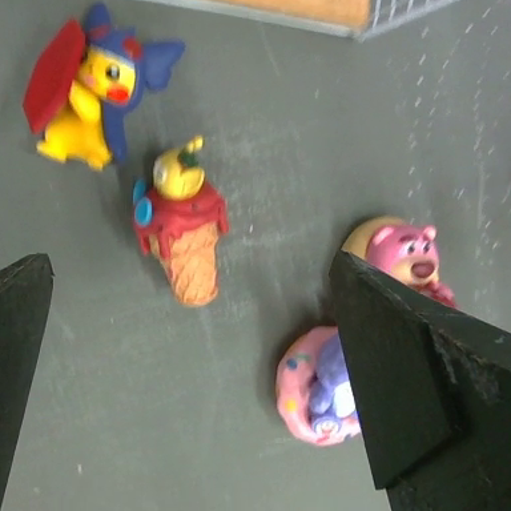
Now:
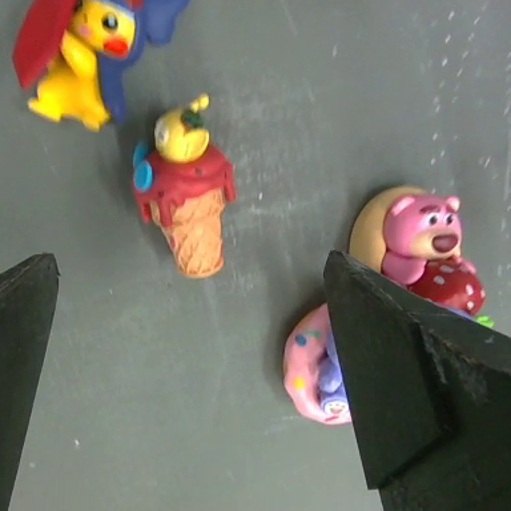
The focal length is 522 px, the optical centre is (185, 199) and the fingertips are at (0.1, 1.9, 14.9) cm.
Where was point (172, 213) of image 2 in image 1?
[170, 246]
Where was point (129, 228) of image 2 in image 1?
[129, 260]
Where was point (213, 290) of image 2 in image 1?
[208, 318]
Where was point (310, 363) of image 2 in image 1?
[301, 386]
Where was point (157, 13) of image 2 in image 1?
[155, 63]
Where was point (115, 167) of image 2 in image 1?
[116, 203]
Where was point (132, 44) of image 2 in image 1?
[132, 92]
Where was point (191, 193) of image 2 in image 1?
[188, 227]
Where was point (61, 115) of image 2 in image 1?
[67, 156]
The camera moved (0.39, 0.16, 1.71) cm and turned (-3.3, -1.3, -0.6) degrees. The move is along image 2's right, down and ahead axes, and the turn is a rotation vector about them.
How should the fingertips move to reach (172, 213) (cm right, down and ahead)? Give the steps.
In image 1: (170, 246)
Lens distortion: small
Without the rotation = (170, 246) rotated by (3.3, 1.3, 0.6) degrees = (182, 216)
Shift in x = 182 - 172 = 10 px
Pixels from centre = 182 - 185 = -3 px
Depth = (focal length · move right - pixels from centre · move ahead) / shift = (522 · 0.39 - (-3) · 1.71) / 10 = (203.58 - (-5.13)) / 10 = 208.71 / 10 = 20.9 cm
Right of the camera = (x - centre x) · depth / focal length = (172 - 185) · 20.9 / 522 = -0.5 cm
Down from the camera = (y - centre y) · depth / focal length = (213 - 199) · 20.9 / 522 = 0.6 cm
Offset = (right, down, depth) - fingertips = (-0.5, 0.6, 20.9) - (0.1, 1.9, 14.9) = (-0.6, -1.3, 6.0) cm
Between the fingers? no
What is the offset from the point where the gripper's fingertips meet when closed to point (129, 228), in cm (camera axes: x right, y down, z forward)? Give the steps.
In image 1: (129, 260)
Lens distortion: small
Without the rotation = (129, 260) rotated by (3.3, 1.3, 0.6) degrees = (141, 229)
Shift in x = 141 - 129 = 12 px
Pixels from centre = 141 - 185 = -44 px
Depth = (focal length · move right - pixels from centre · move ahead) / shift = (522 · 0.39 - (-44) · 1.71) / 12 = (203.58 - (-75.24)) / 12 = 278.82 / 12 = 23.2 cm
Right of the camera = (x - centre x) · depth / focal length = (129 - 185) · 23.2 / 522 = -2.5 cm
Down from the camera = (y - centre y) · depth / focal length = (228 - 199) · 23.2 / 522 = 1.3 cm
Offset = (right, down, depth) - fingertips = (-2.5, 1.3, 23.2) - (0.1, 1.9, 14.9) = (-2.6, -0.6, 8.3) cm
Between the fingers? no
